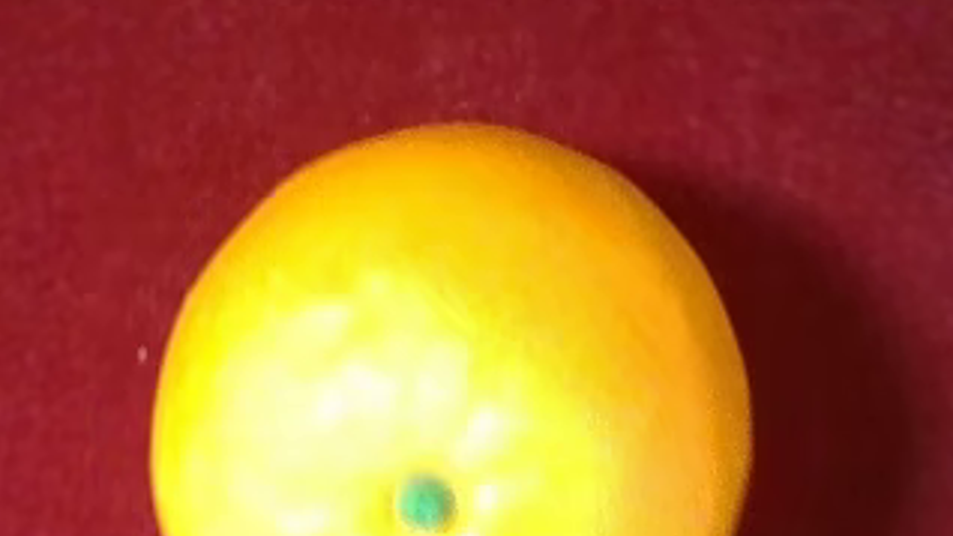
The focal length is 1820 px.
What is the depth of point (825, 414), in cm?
26.3
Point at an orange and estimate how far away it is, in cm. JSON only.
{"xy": [451, 429], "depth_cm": 20.0}
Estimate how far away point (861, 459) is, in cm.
26.4
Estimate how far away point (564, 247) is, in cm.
20.4
